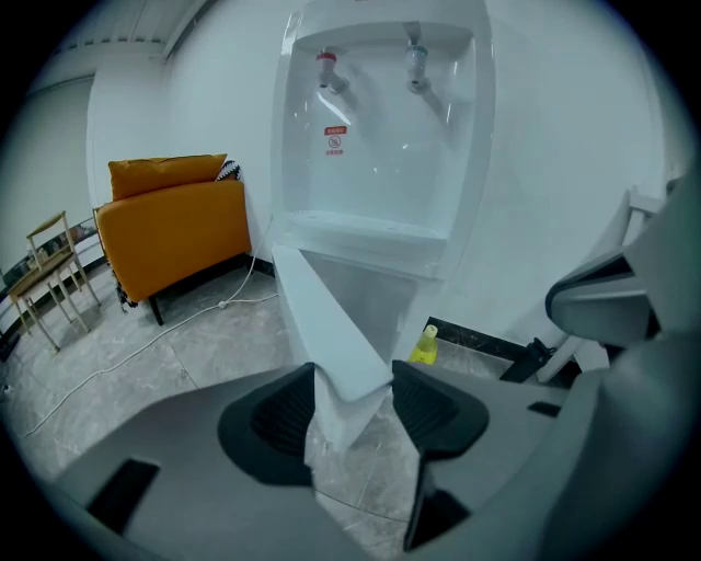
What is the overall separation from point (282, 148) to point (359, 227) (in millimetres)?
173

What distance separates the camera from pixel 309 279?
0.15 meters

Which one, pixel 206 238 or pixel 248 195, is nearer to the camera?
pixel 206 238

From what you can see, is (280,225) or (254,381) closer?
(254,381)

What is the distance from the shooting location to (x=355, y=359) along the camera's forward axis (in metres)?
0.10

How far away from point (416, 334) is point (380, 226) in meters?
0.24

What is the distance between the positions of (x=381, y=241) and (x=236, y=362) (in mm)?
575

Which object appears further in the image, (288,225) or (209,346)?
(209,346)

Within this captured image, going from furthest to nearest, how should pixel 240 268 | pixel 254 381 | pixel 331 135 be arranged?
1. pixel 240 268
2. pixel 331 135
3. pixel 254 381

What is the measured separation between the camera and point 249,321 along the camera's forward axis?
60.0 centimetres

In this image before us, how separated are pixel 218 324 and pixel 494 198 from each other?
1.05 meters

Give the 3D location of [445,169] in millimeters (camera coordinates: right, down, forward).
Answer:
(116, -140, 168)

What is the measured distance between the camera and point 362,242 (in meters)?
0.20

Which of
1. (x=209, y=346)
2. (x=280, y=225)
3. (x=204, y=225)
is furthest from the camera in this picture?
(x=204, y=225)

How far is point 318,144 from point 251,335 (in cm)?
62.7

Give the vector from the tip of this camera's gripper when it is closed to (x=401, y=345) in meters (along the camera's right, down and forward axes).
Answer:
(0.101, 0.093, 0.237)

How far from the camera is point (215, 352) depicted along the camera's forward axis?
448 mm

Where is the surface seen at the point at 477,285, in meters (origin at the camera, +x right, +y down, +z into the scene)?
(0.413, 0.017, 0.473)

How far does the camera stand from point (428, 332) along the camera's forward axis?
1.286 ft

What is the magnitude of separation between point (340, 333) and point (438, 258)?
16.3 cm

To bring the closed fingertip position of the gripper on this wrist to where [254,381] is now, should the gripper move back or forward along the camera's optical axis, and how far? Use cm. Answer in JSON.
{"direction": "back", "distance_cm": 4.9}

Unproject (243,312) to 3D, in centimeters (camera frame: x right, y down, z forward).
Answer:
(-47.5, 14.1, 63.6)

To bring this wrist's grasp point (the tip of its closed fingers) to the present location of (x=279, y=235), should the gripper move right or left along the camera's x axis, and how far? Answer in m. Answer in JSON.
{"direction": "left", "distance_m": 0.133}

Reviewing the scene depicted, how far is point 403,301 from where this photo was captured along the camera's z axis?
0.31m

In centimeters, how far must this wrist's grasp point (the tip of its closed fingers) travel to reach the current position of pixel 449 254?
16.8

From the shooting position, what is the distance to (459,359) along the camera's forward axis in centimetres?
52.8

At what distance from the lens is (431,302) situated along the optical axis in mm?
276
